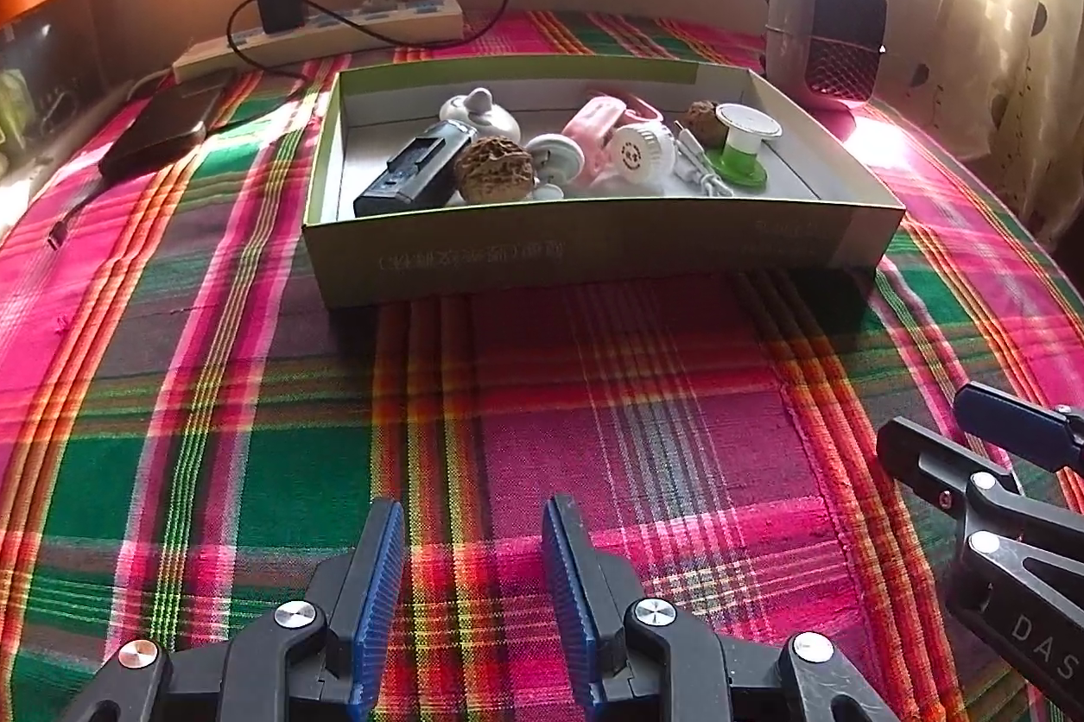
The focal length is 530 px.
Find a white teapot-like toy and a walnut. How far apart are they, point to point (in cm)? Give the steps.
White teapot-like toy: pixel (482, 111), depth ~ 22.6 cm
Walnut: pixel (491, 170), depth ~ 19.0 cm
Gap in the image plane ~ 4.5 cm
Depth gap = 22.6 - 19.0 = 3.6 cm
Total distance = sqrt(gap in the image plane**2 + depth gap**2) = sqrt(4.5**2 + 3.6**2) = 5.8 cm
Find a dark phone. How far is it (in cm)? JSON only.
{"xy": [161, 131], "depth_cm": 27.0}
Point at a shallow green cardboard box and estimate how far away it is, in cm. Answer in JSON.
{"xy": [592, 243], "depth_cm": 16.6}
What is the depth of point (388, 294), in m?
0.173
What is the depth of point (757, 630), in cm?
10.6
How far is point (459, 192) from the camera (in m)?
0.203
